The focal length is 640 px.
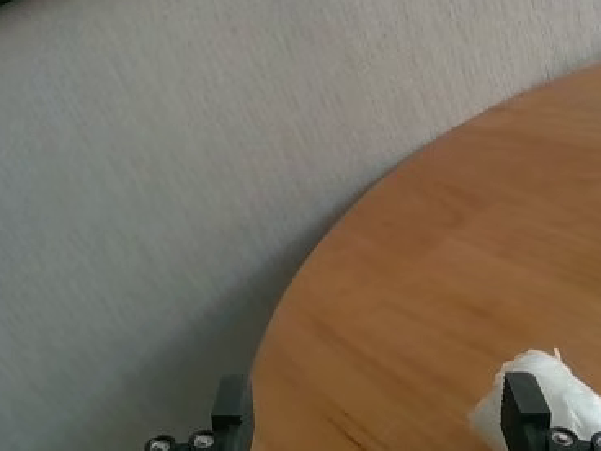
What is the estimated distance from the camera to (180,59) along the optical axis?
467 millimetres

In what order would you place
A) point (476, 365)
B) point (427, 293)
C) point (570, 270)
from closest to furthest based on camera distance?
point (476, 365)
point (570, 270)
point (427, 293)

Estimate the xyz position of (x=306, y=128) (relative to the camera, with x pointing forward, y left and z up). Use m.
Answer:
(0.517, -0.005, 0.079)

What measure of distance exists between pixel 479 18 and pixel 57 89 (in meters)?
0.34

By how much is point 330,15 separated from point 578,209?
233 millimetres

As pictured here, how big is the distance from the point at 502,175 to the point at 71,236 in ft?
1.07

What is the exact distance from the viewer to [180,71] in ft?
1.54

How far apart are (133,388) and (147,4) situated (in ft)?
1.04

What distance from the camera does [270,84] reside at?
0.49m

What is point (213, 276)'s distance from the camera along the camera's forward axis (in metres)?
0.55

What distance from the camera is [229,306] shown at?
0.56 m

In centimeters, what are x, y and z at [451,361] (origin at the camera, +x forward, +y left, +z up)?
(34.1, -8.1, -7.3)

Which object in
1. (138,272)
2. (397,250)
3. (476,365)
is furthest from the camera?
(138,272)

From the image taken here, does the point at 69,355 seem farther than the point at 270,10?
Yes

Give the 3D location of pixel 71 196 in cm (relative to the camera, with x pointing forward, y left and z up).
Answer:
(48.3, 16.9, 2.1)

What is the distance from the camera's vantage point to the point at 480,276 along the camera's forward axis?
38.7cm

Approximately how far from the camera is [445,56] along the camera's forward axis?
52.8cm

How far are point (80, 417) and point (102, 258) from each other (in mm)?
150

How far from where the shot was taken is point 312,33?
1.602 ft

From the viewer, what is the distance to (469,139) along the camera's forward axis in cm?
53.0

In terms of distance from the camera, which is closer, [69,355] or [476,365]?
[476,365]

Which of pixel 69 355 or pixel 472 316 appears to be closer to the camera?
pixel 472 316
